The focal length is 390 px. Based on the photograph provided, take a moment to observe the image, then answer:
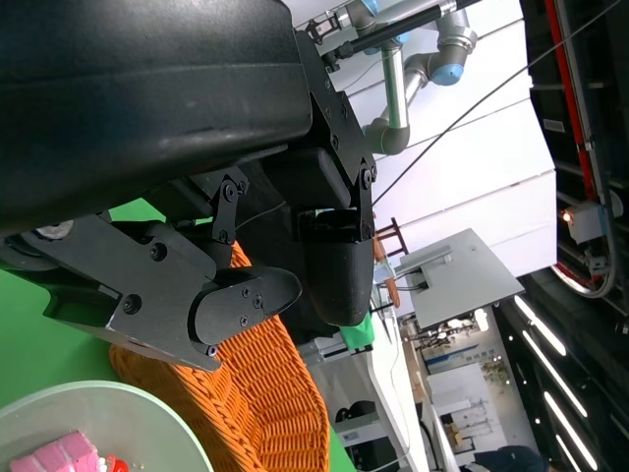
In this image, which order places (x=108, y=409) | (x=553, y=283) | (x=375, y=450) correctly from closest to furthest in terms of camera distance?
(x=108, y=409), (x=375, y=450), (x=553, y=283)

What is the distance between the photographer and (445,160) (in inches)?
73.76

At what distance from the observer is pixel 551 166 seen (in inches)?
71.62

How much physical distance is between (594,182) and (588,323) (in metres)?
1.694

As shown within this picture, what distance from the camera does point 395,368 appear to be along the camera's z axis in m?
1.336

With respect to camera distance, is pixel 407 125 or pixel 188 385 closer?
pixel 188 385

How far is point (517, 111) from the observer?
181.3 centimetres

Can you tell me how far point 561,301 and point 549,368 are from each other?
81.3cm

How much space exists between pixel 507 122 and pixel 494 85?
19.1cm

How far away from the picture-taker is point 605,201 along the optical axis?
3406 mm

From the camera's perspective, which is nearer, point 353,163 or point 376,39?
point 353,163

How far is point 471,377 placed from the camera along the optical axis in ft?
14.874

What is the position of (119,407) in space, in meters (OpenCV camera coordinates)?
(-0.120, 0.102, 0.225)

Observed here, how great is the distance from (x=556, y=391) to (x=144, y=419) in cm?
552.8

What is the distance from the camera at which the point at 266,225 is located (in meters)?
0.899

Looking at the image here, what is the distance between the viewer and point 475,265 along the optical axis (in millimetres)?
1384

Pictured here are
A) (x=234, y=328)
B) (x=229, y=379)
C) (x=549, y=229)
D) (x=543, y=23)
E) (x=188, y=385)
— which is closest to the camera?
(x=234, y=328)

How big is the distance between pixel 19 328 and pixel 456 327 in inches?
188.59

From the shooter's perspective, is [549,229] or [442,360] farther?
[442,360]

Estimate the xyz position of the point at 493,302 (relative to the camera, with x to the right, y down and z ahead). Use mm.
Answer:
(544, 207, 1198)

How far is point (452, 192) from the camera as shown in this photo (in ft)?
6.182

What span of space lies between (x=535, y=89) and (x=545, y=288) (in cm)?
228.4

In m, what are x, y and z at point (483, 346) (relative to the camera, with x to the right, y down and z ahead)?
(1.942, 1.317, 4.561)
